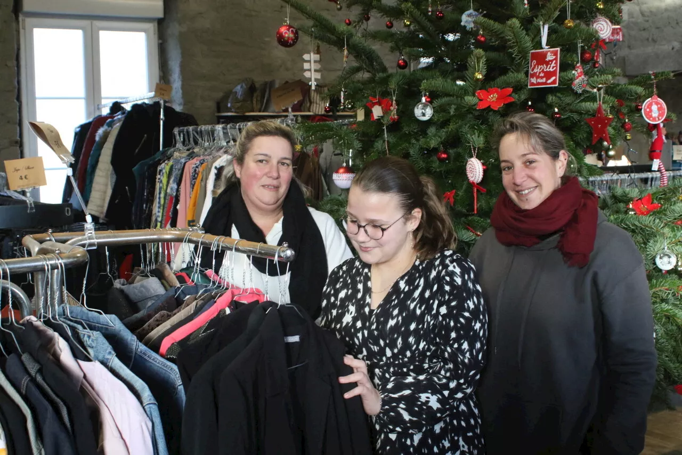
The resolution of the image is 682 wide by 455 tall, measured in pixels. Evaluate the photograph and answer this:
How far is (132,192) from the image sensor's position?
4512 millimetres

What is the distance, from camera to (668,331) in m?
2.32

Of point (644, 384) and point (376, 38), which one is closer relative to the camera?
point (644, 384)

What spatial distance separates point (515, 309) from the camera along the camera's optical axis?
5.72 feet

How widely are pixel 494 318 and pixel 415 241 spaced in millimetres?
390

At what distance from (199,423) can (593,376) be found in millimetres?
1111

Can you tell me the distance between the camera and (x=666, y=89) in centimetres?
701

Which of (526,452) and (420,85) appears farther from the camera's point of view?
(420,85)

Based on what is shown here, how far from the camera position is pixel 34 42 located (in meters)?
5.62

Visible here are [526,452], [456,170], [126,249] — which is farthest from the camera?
[126,249]

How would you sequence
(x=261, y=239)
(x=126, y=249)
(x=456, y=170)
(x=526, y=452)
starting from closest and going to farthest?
(x=526, y=452) → (x=261, y=239) → (x=456, y=170) → (x=126, y=249)

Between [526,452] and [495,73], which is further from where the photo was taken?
[495,73]

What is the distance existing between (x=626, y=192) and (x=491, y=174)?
0.68 m

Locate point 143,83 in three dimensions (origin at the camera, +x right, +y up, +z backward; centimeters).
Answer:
(-198, 144, -608)

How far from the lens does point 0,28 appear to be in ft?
17.2

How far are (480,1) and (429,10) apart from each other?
0.69 feet

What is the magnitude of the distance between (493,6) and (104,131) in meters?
3.26

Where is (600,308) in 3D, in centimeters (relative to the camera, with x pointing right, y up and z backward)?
(69, -22, -162)

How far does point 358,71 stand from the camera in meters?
2.72

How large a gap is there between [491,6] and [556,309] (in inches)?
55.5

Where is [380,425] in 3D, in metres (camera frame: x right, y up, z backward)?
(0.10, -0.48, -1.49)

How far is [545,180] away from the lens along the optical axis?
5.71 feet

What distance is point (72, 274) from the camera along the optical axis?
310 cm
